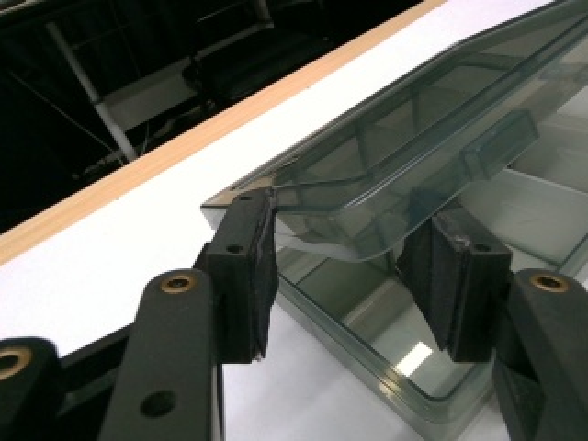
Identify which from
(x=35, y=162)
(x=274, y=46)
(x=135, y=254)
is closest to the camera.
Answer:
(x=135, y=254)

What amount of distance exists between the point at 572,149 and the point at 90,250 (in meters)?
0.290

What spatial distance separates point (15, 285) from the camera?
0.877 ft

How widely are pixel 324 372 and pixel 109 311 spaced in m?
0.131

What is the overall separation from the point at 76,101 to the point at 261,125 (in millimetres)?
1488

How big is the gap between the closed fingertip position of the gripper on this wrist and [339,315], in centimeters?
6.7

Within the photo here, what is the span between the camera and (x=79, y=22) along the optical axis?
1364 millimetres

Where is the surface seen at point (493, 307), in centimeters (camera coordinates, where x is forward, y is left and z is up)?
(7.6, -3.9, -1.7)

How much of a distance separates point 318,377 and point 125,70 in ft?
5.342

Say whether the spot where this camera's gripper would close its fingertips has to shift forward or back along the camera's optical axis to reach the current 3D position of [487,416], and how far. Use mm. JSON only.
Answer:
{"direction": "forward", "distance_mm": 19}

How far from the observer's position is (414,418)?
0.125m

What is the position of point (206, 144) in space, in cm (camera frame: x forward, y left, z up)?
(39.6, 8.5, 7.5)

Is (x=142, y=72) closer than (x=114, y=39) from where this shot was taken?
No

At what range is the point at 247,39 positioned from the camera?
53.00 inches

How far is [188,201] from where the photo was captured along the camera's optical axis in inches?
11.37

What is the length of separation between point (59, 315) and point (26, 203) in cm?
155.2

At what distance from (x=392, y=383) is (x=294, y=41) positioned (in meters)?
1.249

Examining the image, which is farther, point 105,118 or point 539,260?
point 105,118

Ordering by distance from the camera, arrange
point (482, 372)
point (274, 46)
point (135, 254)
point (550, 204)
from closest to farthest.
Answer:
point (482, 372)
point (550, 204)
point (135, 254)
point (274, 46)

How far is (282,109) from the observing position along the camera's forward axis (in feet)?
1.184

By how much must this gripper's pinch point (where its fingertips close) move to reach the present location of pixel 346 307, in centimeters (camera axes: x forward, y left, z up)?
(6.1, -0.7, -3.2)

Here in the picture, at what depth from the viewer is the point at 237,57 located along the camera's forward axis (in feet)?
4.005

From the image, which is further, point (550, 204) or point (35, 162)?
point (35, 162)

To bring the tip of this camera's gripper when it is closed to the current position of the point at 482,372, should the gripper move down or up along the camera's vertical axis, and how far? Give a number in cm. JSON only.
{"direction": "down", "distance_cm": 3.3}

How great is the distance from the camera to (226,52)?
1.287 m

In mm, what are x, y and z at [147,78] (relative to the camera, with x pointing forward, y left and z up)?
(1492, 539, 528)

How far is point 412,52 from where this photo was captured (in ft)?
1.246
